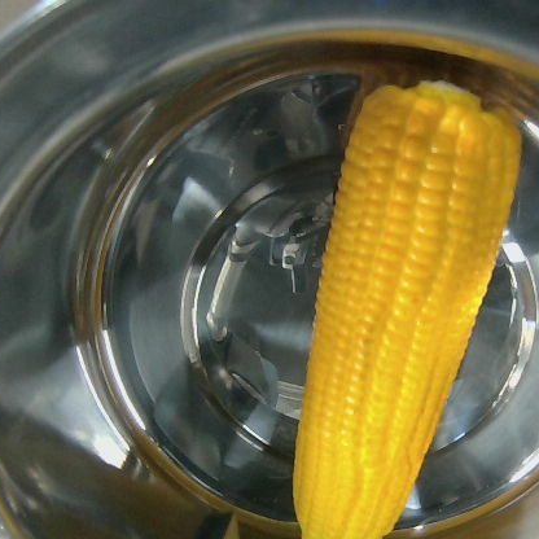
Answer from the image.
Query: Which direction and how far sideways to align the fingertips with the corn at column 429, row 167, in mm?
Result: right 6 mm
Query: Measure how far the corn sits above or below the gripper's centerline in the wrist view. (in mm)
Result: up 95 mm
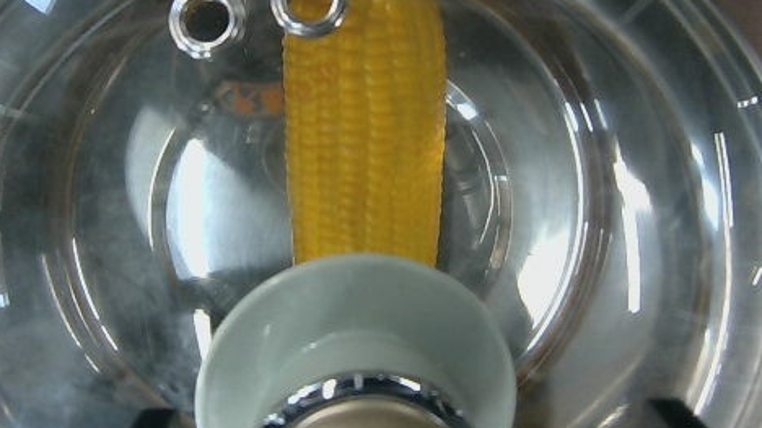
Query: Which direction and how far sideways to align the fingertips with the pot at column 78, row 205, in mm?
Result: left 95 mm
Query: Measure how far the pot sits above or below the gripper's centerline in the wrist view. (in mm)
Result: up 32 mm
